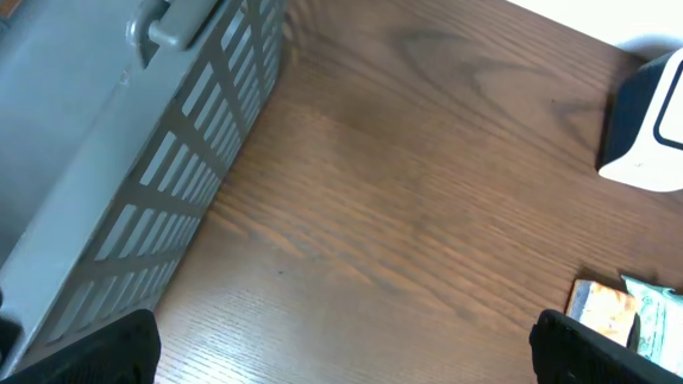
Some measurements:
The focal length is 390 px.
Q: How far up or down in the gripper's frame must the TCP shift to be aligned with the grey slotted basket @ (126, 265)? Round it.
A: 2 inches down
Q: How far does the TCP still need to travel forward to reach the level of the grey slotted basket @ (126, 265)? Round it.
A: Approximately 4 inches
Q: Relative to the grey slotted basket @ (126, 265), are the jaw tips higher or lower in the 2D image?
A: Lower
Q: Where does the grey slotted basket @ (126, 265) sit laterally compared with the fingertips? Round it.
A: 4 inches to the left
